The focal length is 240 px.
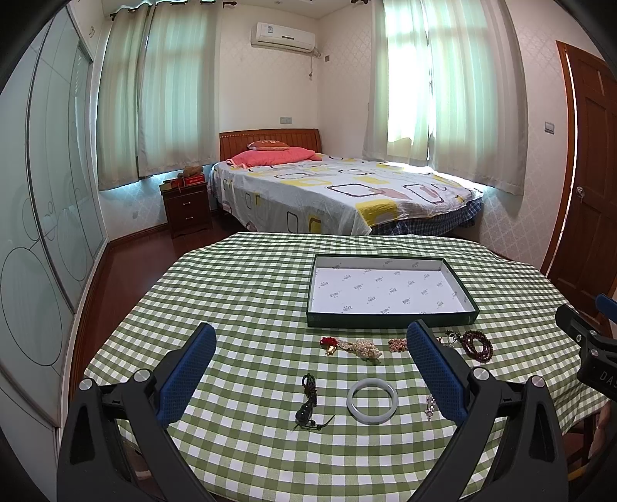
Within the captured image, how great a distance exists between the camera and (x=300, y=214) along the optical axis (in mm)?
1087

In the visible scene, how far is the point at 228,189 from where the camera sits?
1.89 meters

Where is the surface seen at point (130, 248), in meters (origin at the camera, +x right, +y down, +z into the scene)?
(-1.826, -0.099, 1.862)

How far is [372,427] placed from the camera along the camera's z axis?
23.6cm

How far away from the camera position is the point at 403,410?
0.25m

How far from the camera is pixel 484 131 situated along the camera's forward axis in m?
1.25

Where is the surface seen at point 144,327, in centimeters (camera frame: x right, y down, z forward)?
(-33.9, 14.0, 37.7)

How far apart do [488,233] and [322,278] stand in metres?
1.81

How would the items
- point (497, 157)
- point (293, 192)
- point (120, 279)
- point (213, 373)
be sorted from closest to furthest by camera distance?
point (213, 373)
point (293, 192)
point (497, 157)
point (120, 279)

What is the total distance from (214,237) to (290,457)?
2.08 meters

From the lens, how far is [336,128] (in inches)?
104.64

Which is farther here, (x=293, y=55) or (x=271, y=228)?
(x=293, y=55)

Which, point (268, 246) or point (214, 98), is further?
point (214, 98)

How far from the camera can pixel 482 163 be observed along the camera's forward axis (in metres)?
1.37

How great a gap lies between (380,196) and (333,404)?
86.9cm

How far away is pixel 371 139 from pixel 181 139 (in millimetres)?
1994

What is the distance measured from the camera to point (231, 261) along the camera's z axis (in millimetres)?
617
